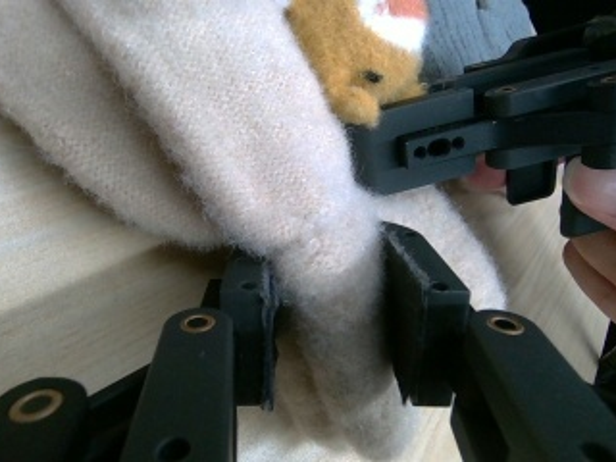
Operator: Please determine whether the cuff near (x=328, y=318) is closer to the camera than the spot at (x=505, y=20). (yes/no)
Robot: yes
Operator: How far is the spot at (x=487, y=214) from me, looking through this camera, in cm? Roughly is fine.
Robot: Depth: 21 cm.
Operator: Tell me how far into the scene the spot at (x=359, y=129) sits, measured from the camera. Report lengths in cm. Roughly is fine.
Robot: I'd estimate 11 cm.
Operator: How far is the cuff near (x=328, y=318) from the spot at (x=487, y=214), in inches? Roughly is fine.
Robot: Just about 6 in.
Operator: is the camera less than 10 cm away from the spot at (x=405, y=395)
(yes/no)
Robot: yes
